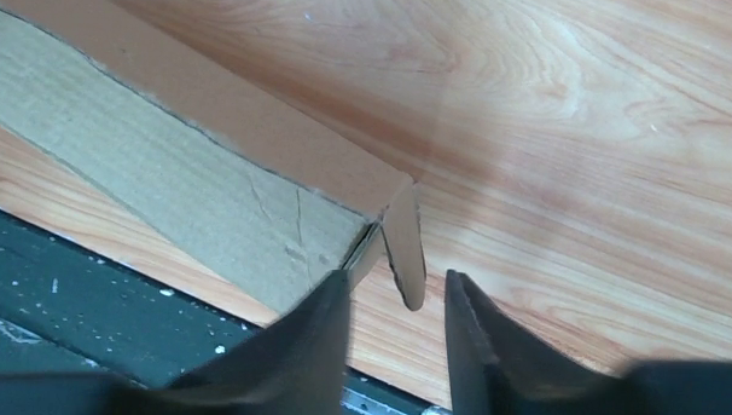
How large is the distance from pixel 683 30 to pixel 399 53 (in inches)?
4.80

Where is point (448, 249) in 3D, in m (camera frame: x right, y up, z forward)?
(0.041, -0.021, 0.254)

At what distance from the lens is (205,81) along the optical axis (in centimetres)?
16.8

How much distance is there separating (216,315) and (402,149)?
0.456 feet

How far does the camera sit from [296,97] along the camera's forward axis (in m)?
0.256

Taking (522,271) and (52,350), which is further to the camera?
(52,350)

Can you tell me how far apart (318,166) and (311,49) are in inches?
4.48

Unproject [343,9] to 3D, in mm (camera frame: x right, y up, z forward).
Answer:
(-10, 91, 242)

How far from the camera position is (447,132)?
0.797 feet

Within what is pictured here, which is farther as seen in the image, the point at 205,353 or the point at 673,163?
the point at 205,353

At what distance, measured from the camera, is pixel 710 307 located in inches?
9.13

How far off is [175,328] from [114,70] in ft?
0.582

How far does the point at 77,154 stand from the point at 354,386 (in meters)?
0.179

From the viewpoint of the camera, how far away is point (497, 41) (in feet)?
0.754

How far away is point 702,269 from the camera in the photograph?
22.9 cm

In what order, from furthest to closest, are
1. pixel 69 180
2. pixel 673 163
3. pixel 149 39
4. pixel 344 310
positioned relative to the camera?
pixel 69 180
pixel 673 163
pixel 149 39
pixel 344 310

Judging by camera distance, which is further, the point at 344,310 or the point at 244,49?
the point at 244,49

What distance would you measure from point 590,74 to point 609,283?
9.8cm

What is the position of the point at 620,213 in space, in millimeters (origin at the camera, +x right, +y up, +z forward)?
(118, -3, 233)

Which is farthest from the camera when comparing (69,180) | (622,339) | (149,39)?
(69,180)

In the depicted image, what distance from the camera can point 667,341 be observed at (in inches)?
9.42

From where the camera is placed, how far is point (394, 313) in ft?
0.880

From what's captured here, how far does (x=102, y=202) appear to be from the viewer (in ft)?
0.960
